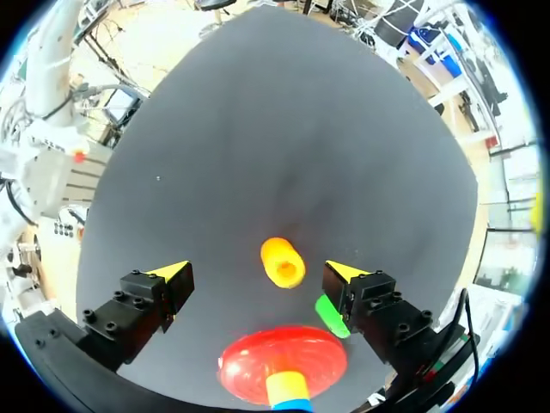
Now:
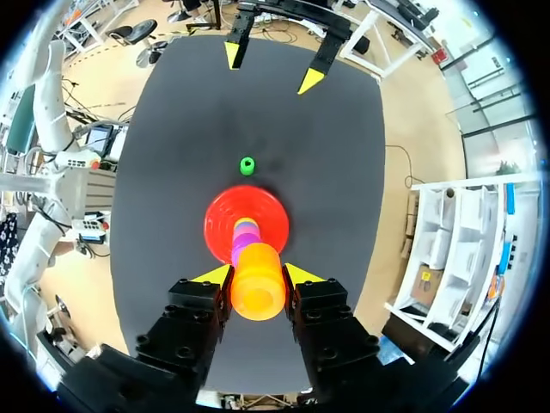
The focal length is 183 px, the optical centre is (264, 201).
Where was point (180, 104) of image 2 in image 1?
[242, 114]
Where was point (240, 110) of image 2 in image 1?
[357, 185]
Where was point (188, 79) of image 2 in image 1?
[273, 69]
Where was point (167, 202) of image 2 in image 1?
hidden
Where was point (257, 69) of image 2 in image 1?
[392, 112]
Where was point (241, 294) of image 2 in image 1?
moved
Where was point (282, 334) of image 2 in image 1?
out of view
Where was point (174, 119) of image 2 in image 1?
[218, 142]
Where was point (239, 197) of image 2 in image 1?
[297, 349]
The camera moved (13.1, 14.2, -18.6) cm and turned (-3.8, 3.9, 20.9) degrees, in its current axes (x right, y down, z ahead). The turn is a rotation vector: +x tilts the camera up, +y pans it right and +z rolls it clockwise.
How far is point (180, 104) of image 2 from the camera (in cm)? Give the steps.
In image 1: (242, 114)
Lens distortion: too large to triangulate
Estimated depth ≈ 35.6 cm
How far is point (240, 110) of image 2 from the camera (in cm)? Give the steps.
In image 1: (357, 185)
Lens distortion: too large to triangulate
Estimated depth ≈ 37.2 cm
